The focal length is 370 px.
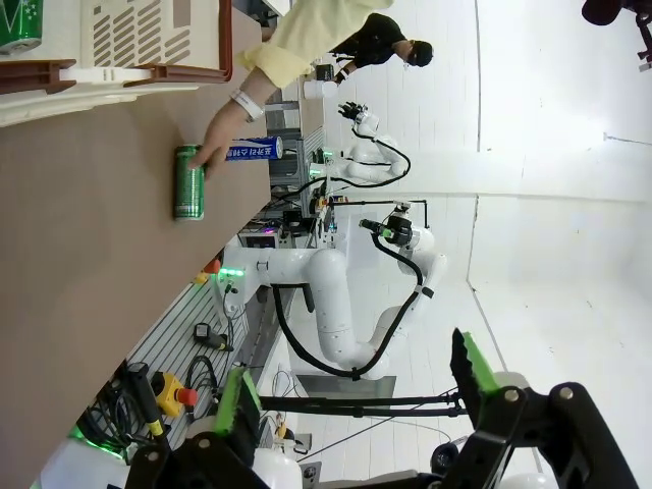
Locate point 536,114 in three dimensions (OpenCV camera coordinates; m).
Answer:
(2.344, -1.513, 3.452)

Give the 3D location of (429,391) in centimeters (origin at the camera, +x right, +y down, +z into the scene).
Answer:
(92.3, 125.9, 304.3)

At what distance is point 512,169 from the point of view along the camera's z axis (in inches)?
147.98

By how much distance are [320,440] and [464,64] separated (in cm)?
387.7

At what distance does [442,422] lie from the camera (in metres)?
2.63

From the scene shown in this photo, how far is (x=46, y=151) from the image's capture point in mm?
310

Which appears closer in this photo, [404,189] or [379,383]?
[379,383]

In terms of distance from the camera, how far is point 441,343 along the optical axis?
3.58m

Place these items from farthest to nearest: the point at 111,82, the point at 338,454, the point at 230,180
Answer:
the point at 338,454
the point at 230,180
the point at 111,82

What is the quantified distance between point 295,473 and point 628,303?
4781 mm

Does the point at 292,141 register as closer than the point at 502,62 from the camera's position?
Yes

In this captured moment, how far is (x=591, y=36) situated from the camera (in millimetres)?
2894

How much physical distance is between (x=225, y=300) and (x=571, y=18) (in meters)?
4.50

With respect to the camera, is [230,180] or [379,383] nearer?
[230,180]

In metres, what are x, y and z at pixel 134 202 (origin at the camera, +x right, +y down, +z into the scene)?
(-0.283, -0.071, 0.494)

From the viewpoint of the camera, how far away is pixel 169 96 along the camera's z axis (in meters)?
0.56

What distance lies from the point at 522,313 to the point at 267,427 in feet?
11.41

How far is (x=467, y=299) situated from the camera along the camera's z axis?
4156 mm

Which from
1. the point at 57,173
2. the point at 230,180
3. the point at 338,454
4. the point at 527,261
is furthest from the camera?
the point at 527,261

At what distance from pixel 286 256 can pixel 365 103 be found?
10.376ft

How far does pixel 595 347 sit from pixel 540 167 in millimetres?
2093

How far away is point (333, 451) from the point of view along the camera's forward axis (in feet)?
8.33

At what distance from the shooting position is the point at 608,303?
349.3cm
